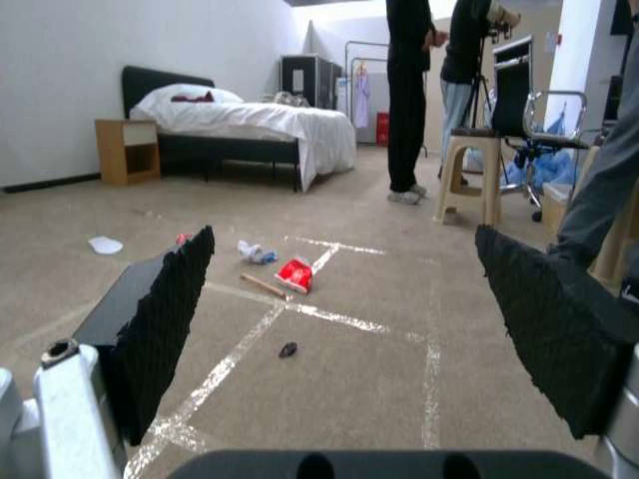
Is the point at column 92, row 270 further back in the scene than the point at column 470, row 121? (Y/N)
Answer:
N
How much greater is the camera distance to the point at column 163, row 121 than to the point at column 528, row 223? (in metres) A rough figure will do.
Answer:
around 1.1 m
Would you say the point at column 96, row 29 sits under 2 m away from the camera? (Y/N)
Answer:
N
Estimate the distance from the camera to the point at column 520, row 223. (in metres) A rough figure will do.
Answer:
around 2.2 m
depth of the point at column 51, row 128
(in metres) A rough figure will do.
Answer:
around 2.8 m
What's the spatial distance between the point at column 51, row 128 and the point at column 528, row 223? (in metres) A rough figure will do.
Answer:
around 3.8 m
